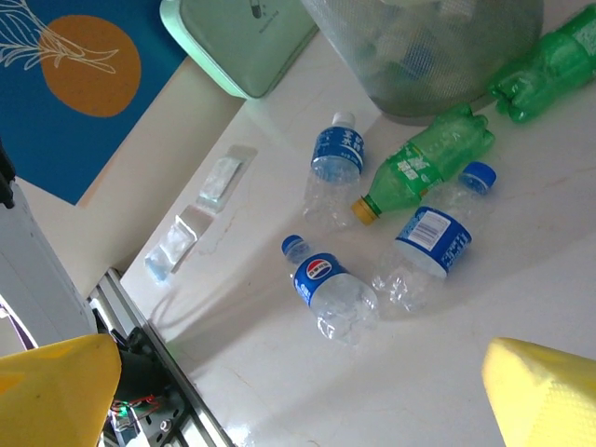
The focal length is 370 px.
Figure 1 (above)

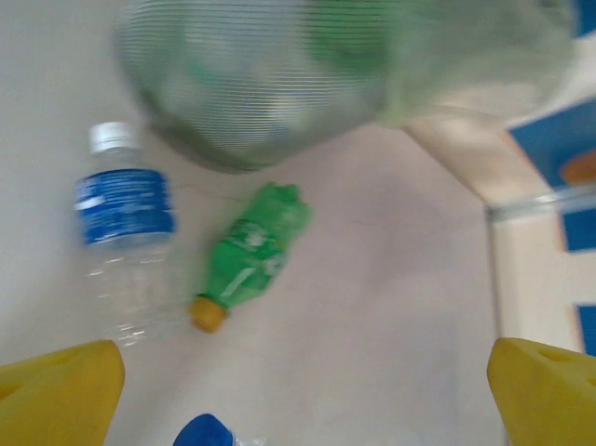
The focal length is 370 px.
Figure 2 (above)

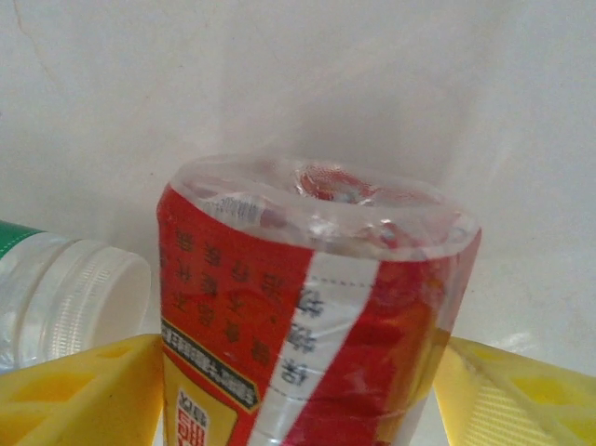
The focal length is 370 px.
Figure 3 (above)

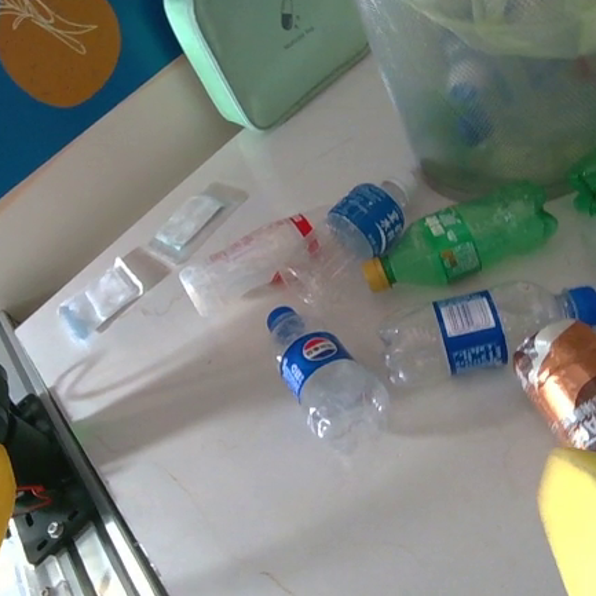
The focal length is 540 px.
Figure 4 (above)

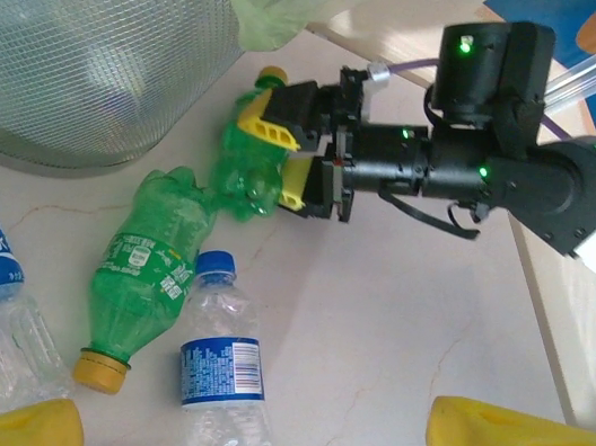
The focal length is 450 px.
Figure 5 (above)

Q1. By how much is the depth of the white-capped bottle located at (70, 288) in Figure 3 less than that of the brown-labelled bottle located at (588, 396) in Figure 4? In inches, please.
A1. 9 in

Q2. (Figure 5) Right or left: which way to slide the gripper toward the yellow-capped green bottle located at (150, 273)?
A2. left

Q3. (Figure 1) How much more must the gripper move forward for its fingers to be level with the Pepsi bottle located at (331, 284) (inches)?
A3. around 9 in

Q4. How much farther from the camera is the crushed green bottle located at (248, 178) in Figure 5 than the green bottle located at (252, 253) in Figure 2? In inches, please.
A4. 2 in

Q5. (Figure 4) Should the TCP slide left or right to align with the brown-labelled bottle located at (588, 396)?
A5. right

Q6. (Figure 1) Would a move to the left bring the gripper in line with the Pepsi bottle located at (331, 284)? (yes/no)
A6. no

